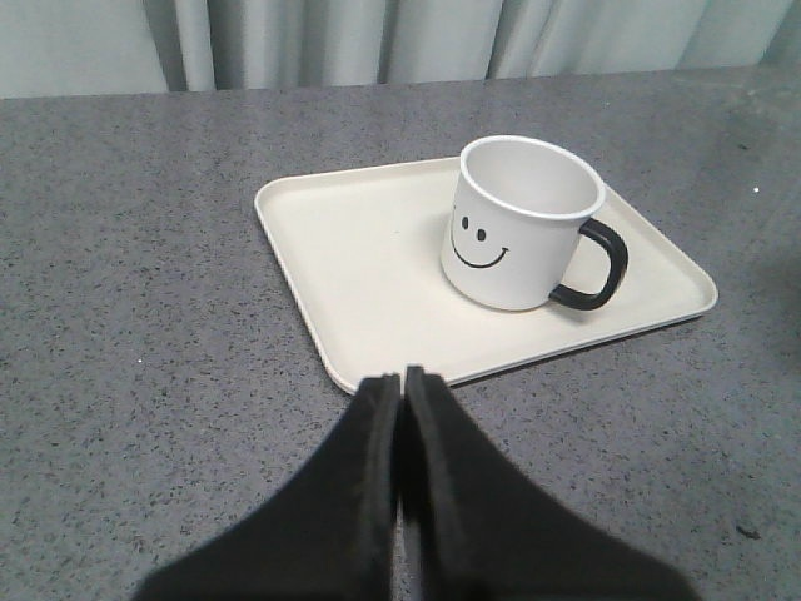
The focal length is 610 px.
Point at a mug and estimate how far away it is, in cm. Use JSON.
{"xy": [527, 197], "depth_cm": 43.2}
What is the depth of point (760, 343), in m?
0.44
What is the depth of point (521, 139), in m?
0.41
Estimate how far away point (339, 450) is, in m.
0.09
